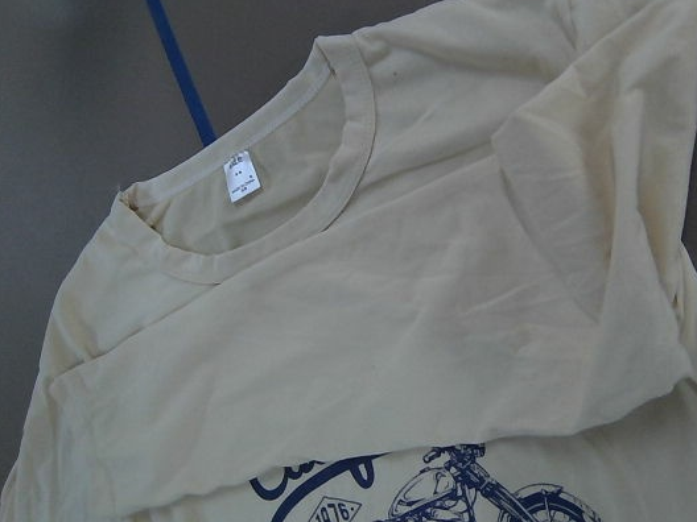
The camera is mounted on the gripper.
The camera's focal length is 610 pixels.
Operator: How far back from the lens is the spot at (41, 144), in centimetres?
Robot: 44 cm
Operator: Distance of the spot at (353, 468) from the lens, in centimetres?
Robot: 33 cm
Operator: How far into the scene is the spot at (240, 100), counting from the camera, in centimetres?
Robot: 36 cm
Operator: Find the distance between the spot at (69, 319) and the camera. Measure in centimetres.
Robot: 41 cm
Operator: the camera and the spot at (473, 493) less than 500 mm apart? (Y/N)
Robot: Y
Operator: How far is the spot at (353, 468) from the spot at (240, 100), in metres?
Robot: 0.22 m
